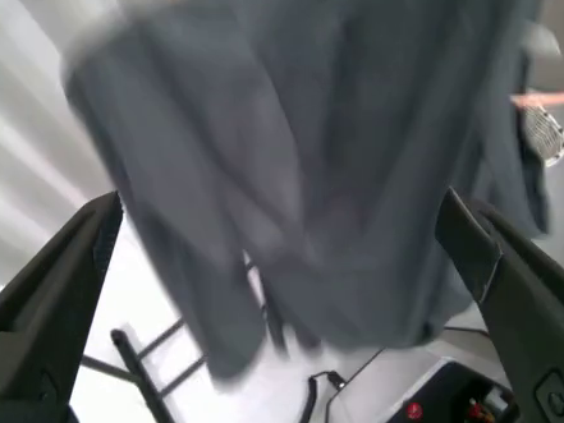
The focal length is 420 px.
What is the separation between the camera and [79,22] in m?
1.068

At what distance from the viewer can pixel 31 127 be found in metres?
1.137

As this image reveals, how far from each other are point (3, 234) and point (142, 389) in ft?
2.328

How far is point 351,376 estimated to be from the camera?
3.670ft

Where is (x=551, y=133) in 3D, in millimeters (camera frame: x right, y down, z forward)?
(547, -159, 888)

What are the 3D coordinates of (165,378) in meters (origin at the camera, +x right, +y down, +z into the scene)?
(-0.344, 0.496, 1.189)

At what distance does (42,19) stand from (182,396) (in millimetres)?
1079

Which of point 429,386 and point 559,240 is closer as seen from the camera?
point 429,386

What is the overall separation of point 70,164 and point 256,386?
90.1cm

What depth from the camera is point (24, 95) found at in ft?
3.560

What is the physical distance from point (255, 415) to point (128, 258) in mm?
696

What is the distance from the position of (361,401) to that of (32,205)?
1164 millimetres

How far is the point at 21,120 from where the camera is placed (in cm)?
110.7

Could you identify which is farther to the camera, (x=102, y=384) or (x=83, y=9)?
(x=102, y=384)

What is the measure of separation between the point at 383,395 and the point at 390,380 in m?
0.045

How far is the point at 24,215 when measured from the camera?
1.298m

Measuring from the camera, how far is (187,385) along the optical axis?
1.168 m

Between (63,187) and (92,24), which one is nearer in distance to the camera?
(92,24)

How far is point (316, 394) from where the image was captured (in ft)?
3.628

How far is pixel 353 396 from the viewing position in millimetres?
1092

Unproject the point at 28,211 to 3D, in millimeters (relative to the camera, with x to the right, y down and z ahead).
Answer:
(-835, 0, 1295)
